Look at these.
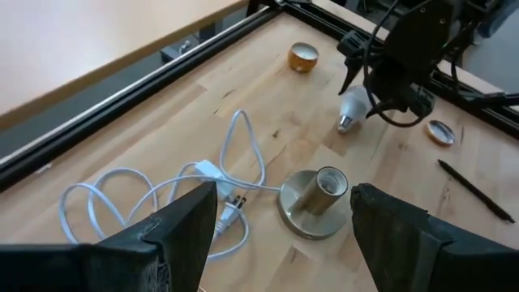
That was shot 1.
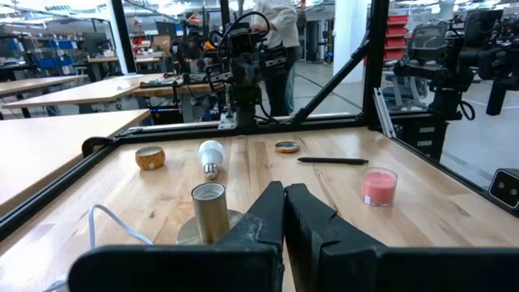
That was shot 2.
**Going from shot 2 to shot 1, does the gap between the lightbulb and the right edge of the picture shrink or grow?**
shrink

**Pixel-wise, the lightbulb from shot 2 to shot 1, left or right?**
right

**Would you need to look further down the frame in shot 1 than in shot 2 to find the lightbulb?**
no

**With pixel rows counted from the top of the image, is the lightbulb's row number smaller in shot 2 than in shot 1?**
no

